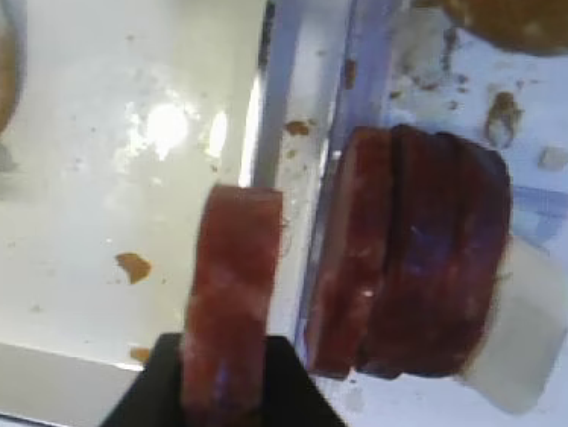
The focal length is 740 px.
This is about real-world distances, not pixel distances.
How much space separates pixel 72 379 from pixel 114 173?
71mm

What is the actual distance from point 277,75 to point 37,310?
0.362 feet

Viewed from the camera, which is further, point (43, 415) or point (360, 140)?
point (43, 415)

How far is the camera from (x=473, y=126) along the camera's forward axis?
0.678 feet

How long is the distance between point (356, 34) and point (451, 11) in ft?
0.18

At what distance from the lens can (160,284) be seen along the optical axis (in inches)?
9.08

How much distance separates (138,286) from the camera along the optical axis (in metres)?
0.23

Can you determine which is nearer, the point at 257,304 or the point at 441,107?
the point at 257,304

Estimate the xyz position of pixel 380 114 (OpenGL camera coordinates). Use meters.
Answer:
(0.026, 0.027, -0.206)

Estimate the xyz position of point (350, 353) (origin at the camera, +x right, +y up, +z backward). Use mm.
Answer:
(15, -31, -168)

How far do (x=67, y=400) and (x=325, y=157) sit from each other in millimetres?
111

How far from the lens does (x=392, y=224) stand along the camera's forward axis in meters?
0.16

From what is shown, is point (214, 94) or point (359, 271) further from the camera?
point (214, 94)

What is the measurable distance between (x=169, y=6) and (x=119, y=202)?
61mm

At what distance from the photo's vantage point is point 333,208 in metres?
0.18

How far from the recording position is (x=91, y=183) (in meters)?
0.22

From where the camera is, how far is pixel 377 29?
0.648ft

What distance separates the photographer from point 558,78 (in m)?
0.20

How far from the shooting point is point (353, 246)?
0.508 ft

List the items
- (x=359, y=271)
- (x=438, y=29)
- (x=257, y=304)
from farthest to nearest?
(x=438, y=29), (x=359, y=271), (x=257, y=304)

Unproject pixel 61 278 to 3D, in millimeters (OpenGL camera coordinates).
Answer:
(-71, -21, -233)

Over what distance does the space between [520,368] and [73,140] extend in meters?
0.13

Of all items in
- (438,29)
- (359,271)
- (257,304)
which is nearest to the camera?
(257,304)
